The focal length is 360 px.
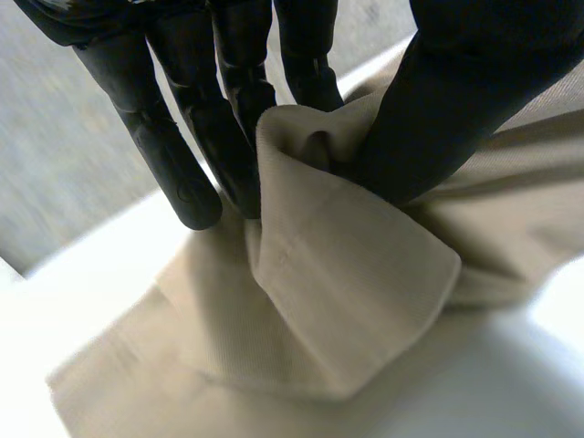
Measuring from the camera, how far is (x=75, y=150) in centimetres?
59.2

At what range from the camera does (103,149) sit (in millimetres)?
604

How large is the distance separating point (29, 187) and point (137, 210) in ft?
0.58

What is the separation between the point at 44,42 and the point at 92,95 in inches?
3.62

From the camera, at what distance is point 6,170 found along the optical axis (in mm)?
574

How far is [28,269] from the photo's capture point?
0.62m

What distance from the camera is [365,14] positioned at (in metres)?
0.65

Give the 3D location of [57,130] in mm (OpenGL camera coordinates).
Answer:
(-382, 149, -575)

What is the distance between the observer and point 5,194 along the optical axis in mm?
584

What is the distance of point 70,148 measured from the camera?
1.933 ft

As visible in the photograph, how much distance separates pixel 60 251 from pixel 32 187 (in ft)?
0.38

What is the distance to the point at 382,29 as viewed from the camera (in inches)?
26.42

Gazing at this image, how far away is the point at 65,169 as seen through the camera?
0.60m

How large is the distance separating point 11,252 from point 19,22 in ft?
1.20

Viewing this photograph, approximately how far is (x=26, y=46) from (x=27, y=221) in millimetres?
276

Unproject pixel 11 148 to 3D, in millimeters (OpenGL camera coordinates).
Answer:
(-449, 118, -566)

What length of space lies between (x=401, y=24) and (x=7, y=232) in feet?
2.62

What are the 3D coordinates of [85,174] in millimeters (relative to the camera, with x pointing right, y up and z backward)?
(-355, 81, -608)
